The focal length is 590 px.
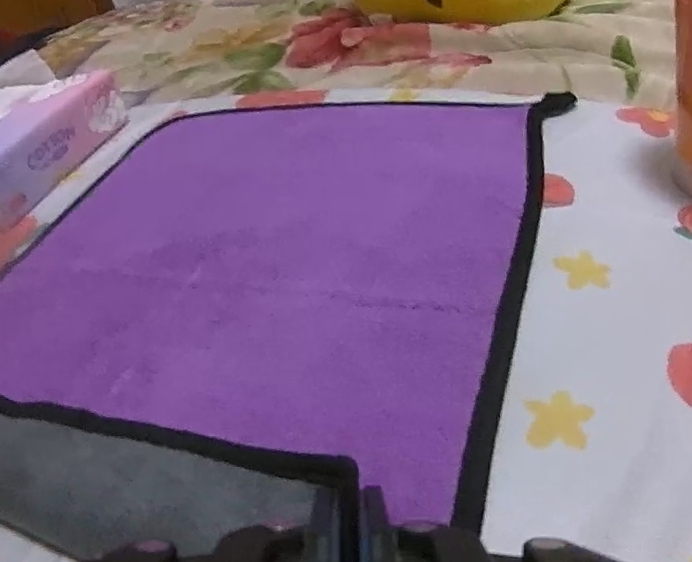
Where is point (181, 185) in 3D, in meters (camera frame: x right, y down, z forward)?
(-0.103, -0.062, 0.358)

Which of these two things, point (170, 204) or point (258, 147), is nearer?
point (170, 204)

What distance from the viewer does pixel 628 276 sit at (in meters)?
0.238

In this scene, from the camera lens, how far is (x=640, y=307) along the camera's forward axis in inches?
8.75

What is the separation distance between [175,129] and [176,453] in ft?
1.027

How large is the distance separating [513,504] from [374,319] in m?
0.096

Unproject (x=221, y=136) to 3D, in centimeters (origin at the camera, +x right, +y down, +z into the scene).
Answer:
(-8.8, -10.4, 40.4)

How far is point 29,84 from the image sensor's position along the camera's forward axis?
0.439 m

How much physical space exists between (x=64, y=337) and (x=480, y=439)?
203mm

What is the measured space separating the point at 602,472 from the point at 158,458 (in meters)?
0.151

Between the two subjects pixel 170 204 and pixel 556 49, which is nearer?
pixel 170 204

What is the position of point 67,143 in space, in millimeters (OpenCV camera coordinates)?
(-219, -116, 423)

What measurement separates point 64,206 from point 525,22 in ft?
1.478

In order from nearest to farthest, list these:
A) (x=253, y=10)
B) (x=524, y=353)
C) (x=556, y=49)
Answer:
(x=524, y=353) → (x=556, y=49) → (x=253, y=10)

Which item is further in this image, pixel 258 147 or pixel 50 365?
pixel 258 147

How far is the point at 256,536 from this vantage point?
0.090 m

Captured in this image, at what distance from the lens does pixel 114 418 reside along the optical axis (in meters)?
0.215

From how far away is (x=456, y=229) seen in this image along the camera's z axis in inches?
10.80

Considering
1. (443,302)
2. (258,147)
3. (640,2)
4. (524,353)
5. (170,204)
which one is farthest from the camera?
(640,2)

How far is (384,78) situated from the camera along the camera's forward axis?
19.61 inches

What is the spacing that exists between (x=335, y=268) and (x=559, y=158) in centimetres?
15.1

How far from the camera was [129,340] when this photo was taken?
0.255 meters

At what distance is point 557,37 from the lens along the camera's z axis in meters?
0.508
